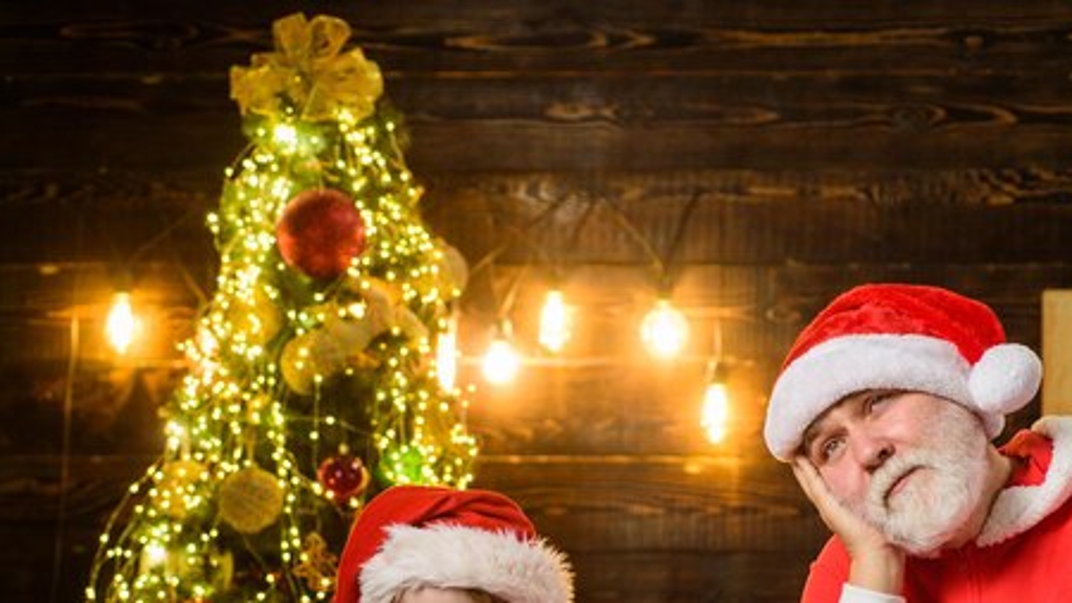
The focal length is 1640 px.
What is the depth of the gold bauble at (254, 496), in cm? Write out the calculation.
Edges: (216, 499), (285, 499)
Physical span ≈ 15.1 cm
Span in the image = 285 − 216 = 69 px
Depth = focal length × physical span ÷ span in the image = 1640 × 15.1 ÷ 69 = 358.9 cm
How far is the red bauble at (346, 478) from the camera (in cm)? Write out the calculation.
Edges: (317, 477), (370, 477)
Physical span ≈ 11.6 cm
Span in the image = 370 − 317 = 53 px
Depth = focal length × physical span ÷ span in the image = 1640 × 11.6 ÷ 53 = 358.9 cm
